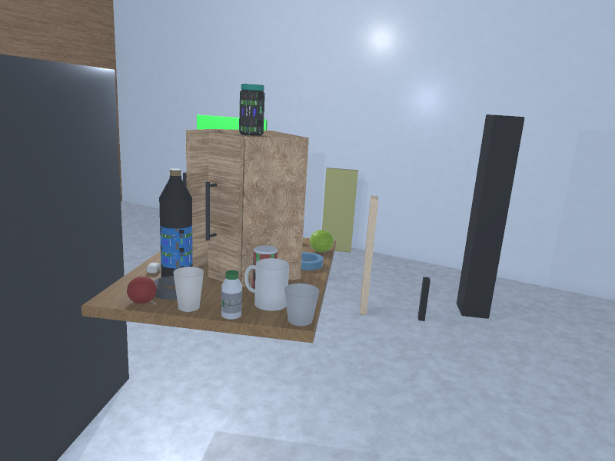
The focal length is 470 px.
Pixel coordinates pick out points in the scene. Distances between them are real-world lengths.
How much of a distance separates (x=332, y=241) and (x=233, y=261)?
45.5cm

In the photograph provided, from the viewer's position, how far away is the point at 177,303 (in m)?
1.152

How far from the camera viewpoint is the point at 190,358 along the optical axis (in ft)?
7.531

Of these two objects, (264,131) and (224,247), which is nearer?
(224,247)

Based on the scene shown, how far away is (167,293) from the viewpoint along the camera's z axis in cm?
119.9

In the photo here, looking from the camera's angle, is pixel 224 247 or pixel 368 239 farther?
pixel 368 239

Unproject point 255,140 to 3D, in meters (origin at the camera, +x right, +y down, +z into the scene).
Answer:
(-0.135, -0.234, 1.216)

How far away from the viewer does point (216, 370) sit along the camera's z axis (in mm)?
2207

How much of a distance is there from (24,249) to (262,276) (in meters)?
0.745

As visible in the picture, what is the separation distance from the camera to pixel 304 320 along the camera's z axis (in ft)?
3.614

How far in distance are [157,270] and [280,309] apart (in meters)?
0.420

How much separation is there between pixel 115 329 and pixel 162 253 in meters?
0.823

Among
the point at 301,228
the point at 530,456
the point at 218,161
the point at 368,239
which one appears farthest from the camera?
the point at 368,239

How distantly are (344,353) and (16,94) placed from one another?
1821 millimetres

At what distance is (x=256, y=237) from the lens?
1292 millimetres

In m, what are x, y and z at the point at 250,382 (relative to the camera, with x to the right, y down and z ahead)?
(-0.261, 0.691, 2.134)

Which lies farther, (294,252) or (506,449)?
(506,449)

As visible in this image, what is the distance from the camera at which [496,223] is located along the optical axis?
278.0 cm

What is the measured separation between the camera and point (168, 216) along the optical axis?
4.166ft

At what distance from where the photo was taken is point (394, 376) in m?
2.247

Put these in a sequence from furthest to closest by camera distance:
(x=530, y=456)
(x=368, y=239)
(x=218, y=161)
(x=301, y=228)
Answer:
(x=368, y=239), (x=530, y=456), (x=301, y=228), (x=218, y=161)

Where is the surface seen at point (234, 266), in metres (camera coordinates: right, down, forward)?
(-0.200, 0.098, 1.291)

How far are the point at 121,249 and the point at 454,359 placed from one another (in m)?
1.717
